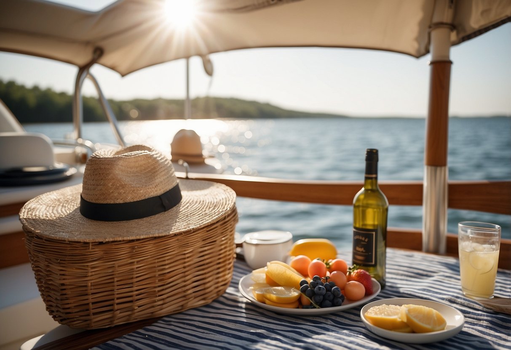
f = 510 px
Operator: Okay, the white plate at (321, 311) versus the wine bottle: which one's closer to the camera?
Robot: the white plate
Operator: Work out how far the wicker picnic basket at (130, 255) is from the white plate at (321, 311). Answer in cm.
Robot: roughly 35.5 cm
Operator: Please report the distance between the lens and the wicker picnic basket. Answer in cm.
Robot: roughly 88.2 cm
